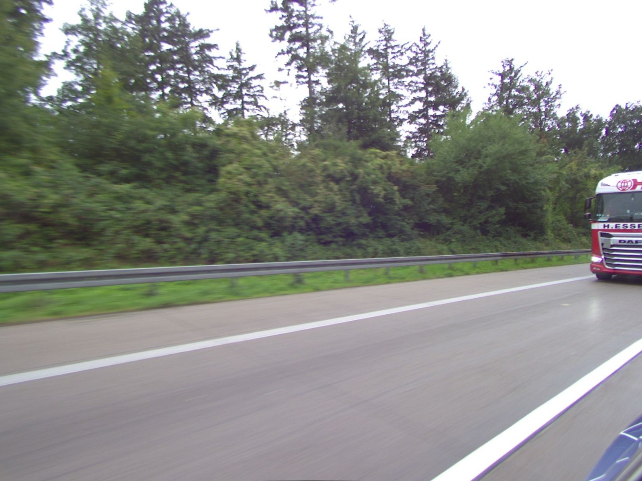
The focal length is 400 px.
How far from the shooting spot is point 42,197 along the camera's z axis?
1143 centimetres

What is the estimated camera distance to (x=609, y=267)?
44.9 ft

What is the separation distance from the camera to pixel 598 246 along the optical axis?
46.1 ft

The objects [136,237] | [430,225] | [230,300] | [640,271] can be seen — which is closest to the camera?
[230,300]

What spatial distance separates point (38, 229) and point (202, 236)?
491 cm

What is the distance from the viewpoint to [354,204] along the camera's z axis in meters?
18.6

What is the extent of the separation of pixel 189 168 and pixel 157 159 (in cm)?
121

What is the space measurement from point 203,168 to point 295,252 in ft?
17.6

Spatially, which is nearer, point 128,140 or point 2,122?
point 2,122

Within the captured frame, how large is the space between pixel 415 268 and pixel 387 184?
5.36 metres

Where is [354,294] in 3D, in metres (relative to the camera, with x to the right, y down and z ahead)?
(0.84, 1.30, 10.02)

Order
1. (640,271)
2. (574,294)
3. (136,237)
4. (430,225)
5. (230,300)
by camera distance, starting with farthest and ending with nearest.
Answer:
(430,225) > (640,271) > (136,237) > (574,294) > (230,300)

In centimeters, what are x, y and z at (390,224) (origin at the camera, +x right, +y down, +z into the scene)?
(418, -92, 2410)

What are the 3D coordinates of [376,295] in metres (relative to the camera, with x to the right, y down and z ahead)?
(1.39, 1.31, 9.99)

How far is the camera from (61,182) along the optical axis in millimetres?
12132

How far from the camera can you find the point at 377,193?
1940 cm

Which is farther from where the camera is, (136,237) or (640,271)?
(640,271)

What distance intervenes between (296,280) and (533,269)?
39.1ft

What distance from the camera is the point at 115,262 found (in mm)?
11330

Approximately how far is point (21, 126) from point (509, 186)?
26.3 meters

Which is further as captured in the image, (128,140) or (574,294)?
(128,140)

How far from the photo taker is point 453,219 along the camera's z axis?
2373 cm

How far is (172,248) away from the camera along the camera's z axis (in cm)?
1283
